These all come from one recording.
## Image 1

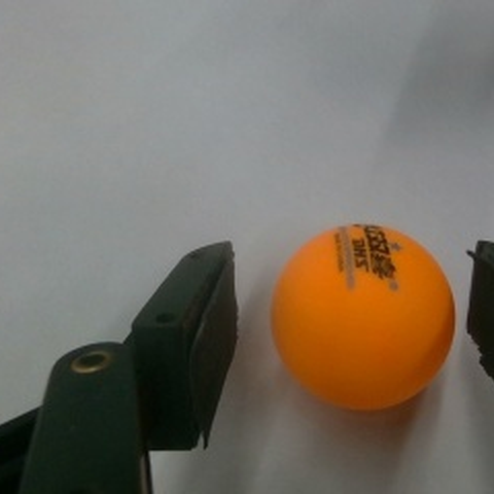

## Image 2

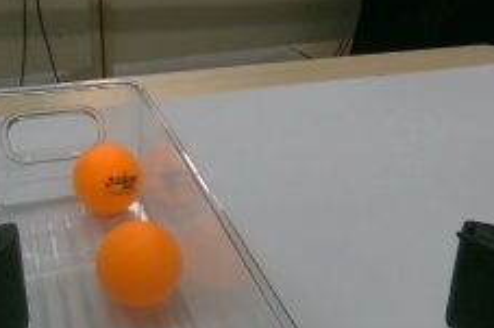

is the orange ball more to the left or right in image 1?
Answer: right
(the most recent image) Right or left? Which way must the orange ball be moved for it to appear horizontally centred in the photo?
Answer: right
